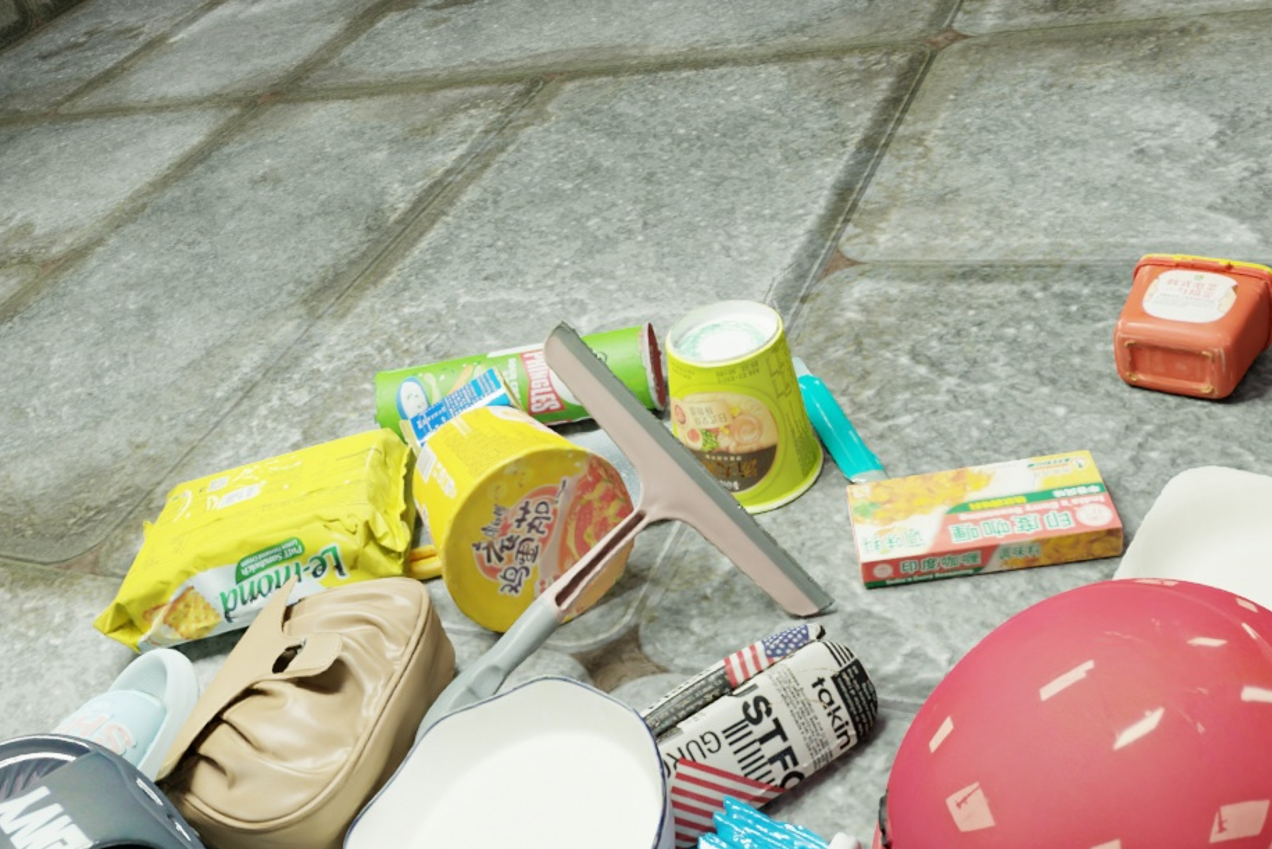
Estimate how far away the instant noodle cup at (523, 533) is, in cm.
87.0
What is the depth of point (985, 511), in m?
0.806
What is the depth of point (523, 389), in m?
1.009
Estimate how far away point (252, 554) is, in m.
0.928
